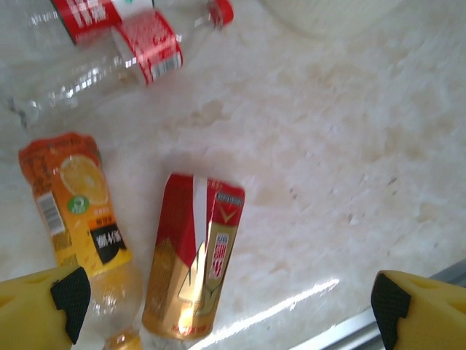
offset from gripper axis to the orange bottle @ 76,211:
left by 13cm and down by 6cm
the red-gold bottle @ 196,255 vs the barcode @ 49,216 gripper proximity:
the red-gold bottle
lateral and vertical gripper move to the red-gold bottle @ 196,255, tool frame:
left by 3cm and down by 9cm
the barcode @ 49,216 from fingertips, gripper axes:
left by 15cm, down by 6cm and forward by 12cm
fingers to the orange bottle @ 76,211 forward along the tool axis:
13cm
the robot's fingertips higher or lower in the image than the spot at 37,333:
higher
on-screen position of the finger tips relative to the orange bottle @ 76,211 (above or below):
below
